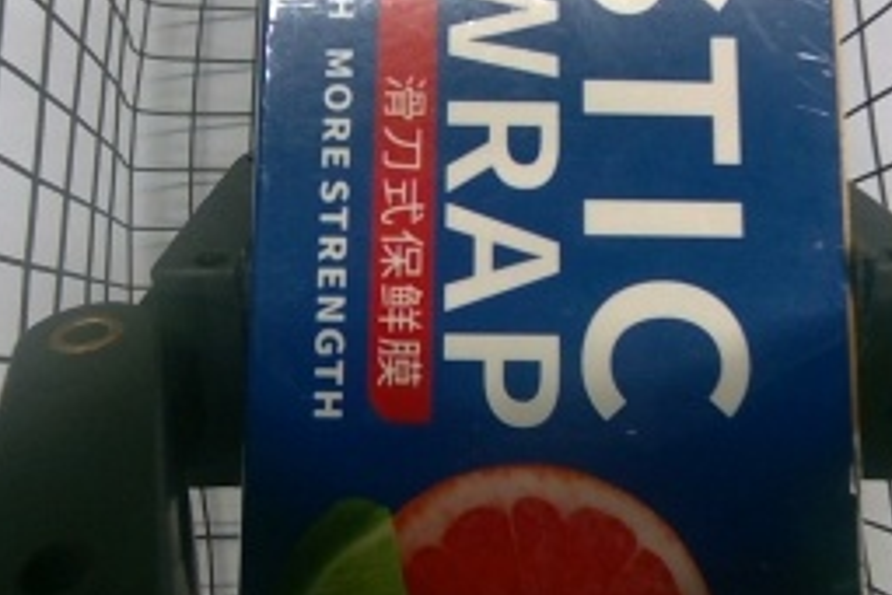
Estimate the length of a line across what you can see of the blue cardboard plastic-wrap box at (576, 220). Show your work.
True span: about 4.5 cm
Edges: (257, 220), (841, 220)
Span in pixels = 841 - 257 = 584 px
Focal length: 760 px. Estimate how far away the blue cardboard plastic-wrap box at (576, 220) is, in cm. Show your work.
Depth = focal length * true span / span in pixels = 760 * 4.5 / 584 = 5.9 cm
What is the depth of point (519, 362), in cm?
5.6
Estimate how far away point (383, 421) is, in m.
0.06
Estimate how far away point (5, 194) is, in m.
0.17
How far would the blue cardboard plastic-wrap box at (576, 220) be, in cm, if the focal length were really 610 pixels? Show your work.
Depth = focal length * true span / span in pixels = 610 * 4.5 / 584 = 4.7 cm
